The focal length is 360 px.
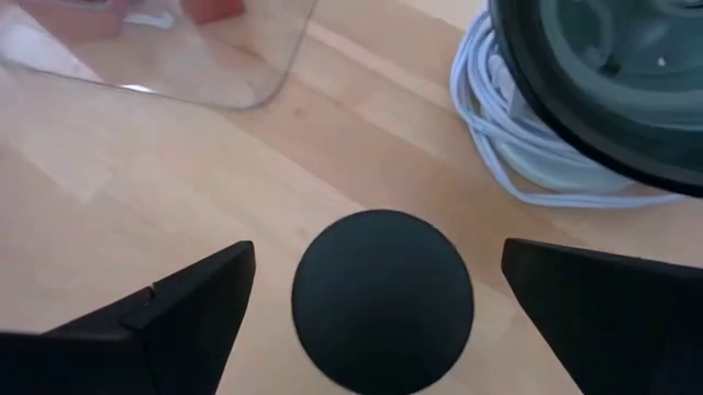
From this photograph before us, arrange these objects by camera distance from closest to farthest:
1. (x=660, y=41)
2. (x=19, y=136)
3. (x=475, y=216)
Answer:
(x=660, y=41), (x=475, y=216), (x=19, y=136)

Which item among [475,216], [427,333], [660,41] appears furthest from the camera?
[475,216]

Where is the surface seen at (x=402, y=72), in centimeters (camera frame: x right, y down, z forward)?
(3.3, -8.1, 23.1)

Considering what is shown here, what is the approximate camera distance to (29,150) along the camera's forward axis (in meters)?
0.233

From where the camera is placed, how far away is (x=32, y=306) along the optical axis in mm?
196

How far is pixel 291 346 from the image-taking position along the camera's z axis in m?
0.179

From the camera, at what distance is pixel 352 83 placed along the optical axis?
231 mm

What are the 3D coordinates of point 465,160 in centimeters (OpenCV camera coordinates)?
(6.6, -2.2, 20.7)

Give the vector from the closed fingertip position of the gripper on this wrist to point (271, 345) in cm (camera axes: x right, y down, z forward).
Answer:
(-5.1, 5.6, 7.1)

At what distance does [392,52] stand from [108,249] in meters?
0.214

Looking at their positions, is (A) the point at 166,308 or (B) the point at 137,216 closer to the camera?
(A) the point at 166,308

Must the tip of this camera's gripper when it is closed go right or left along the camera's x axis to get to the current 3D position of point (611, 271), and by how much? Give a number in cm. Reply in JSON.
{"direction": "right", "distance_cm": 4.2}

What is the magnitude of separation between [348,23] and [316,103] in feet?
0.225

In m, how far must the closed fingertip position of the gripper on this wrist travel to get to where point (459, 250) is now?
0.094

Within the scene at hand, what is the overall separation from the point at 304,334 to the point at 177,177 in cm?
16.8

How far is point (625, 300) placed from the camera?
0.066 m

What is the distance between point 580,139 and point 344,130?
5.99 inches

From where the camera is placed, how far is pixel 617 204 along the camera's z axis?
0.173 m

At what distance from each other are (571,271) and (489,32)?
171 millimetres

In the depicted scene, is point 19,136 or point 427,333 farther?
point 19,136

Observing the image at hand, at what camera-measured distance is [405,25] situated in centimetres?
24.4

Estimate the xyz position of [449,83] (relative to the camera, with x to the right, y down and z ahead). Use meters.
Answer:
(0.059, -0.068, 0.212)

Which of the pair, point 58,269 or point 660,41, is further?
point 58,269

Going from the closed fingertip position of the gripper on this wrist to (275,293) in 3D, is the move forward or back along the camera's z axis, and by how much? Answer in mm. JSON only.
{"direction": "forward", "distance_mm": 80}

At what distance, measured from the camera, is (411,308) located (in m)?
0.088

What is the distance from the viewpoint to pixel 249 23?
0.841 feet

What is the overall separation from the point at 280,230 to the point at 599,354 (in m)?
0.157
